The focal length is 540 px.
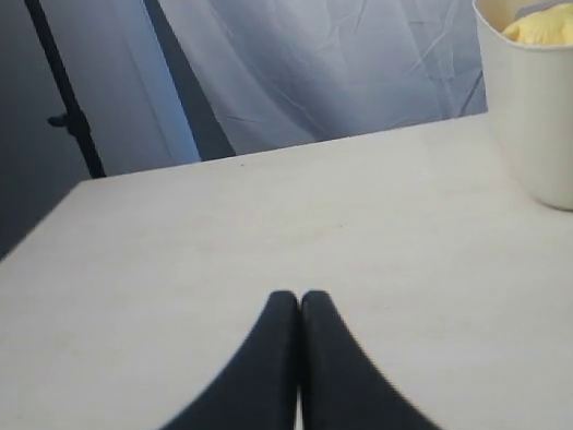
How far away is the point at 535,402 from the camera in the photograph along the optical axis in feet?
1.030

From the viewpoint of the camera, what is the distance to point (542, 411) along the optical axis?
30.8cm

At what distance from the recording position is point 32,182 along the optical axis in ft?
3.671

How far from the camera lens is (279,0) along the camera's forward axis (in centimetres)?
78.8

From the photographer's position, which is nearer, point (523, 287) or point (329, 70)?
point (523, 287)

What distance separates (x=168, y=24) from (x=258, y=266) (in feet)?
1.861

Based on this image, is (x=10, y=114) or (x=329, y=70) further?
(x=10, y=114)

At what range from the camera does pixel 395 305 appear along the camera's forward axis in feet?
1.329

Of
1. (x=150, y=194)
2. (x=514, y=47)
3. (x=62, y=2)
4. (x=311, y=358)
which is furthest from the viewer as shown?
(x=62, y=2)

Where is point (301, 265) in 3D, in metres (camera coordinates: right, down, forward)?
(0.013, 0.044, 0.472)

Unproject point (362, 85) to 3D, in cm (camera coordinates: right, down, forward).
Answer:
(12.0, -20.3, 83.1)

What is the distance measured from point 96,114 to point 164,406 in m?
0.793

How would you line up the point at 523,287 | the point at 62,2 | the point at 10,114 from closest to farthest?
1. the point at 523,287
2. the point at 62,2
3. the point at 10,114

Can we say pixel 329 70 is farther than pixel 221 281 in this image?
Yes

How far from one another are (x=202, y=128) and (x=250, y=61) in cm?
18.0

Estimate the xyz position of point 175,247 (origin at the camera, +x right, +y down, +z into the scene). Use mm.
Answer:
(-113, 32, 550)

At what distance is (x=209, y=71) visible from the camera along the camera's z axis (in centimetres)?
91.2

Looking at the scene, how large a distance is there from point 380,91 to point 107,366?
58.4 cm

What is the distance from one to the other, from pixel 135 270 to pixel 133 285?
0.025 meters

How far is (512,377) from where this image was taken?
1.086 ft

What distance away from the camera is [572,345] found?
341 millimetres

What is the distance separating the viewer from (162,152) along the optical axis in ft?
3.508

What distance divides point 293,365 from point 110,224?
1.883ft
